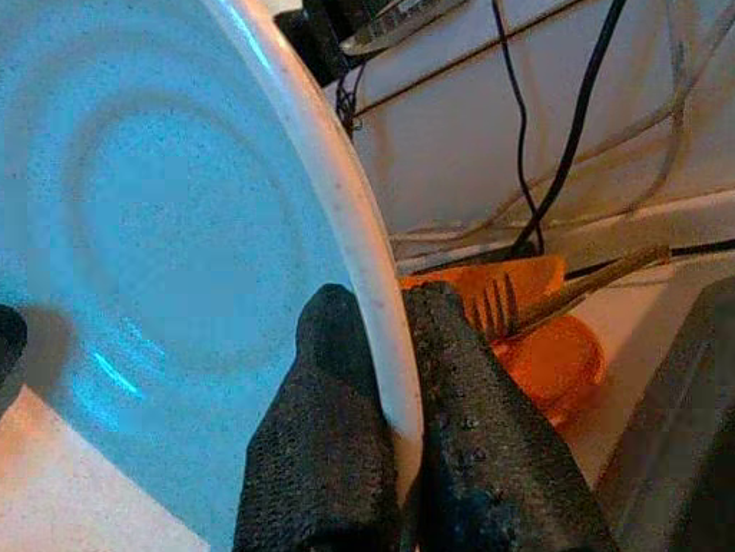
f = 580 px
Give the 3D distance separating the spot at pixel (72, 349) and the spot at pixel (635, 521).
Answer: 21 cm.
Depth to the spot at pixel (635, 521), please.
Answer: 22 cm.
Can you see whether the spot at pixel (642, 86) or the spot at pixel (473, 438) is farther from the camera?
Answer: The spot at pixel (642, 86).
Nearer to camera: the spot at pixel (641, 518), or the spot at pixel (136, 135)?
Answer: The spot at pixel (136, 135).
